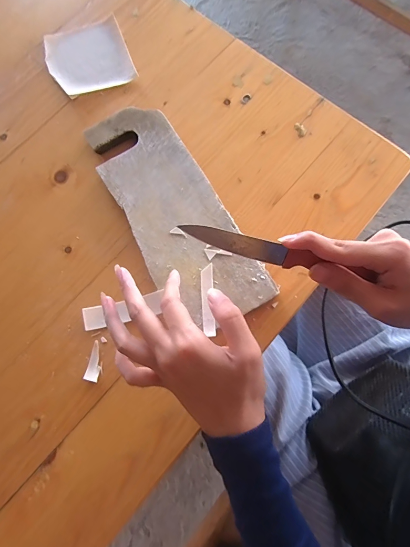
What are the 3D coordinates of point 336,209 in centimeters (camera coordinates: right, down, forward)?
(14.3, -7.0, 33.6)

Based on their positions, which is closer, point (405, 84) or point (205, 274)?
point (205, 274)

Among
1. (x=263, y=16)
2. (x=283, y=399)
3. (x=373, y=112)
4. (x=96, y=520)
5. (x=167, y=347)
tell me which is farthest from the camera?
(x=263, y=16)

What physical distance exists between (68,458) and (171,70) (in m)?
0.437

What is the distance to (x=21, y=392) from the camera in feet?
0.976

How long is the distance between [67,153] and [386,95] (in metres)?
1.255

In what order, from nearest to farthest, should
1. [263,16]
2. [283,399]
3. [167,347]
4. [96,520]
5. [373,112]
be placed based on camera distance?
[167,347] → [96,520] → [283,399] → [373,112] → [263,16]

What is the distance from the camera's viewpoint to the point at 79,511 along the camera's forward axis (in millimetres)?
272

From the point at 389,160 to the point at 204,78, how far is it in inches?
9.38

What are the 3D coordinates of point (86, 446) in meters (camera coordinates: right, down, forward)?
(-0.109, 0.160, 0.285)

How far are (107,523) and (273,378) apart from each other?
0.727ft

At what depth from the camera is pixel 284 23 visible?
1245 millimetres

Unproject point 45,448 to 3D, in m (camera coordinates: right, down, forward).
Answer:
(-0.147, 0.162, 0.285)

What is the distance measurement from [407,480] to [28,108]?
0.544m

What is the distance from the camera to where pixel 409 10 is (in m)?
1.284

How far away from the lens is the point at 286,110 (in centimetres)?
36.1

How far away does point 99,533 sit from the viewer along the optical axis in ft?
0.883

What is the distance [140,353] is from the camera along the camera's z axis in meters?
0.243

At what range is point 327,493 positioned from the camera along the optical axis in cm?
33.6

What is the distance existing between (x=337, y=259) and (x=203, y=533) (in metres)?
0.494

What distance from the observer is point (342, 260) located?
0.230 m

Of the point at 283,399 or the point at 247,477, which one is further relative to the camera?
the point at 283,399

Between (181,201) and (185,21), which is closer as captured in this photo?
(181,201)
